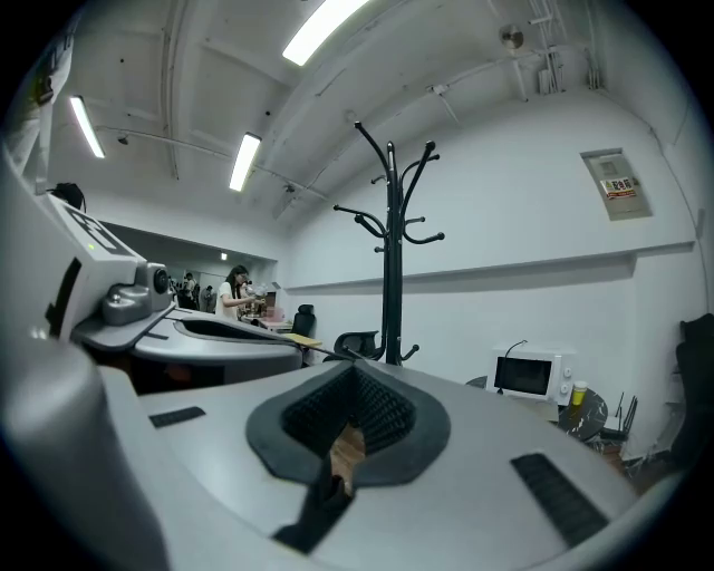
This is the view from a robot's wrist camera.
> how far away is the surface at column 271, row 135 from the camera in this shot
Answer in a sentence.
In this image, the depth of the surface at column 271, row 135 is roughly 158.8 centimetres.
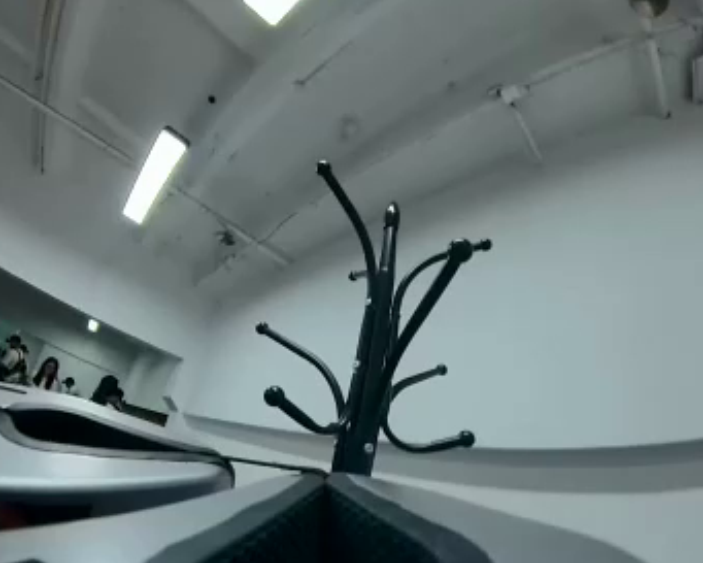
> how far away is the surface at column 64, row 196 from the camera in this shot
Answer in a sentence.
In this image, the depth of the surface at column 64, row 196 is roughly 275.2 centimetres.
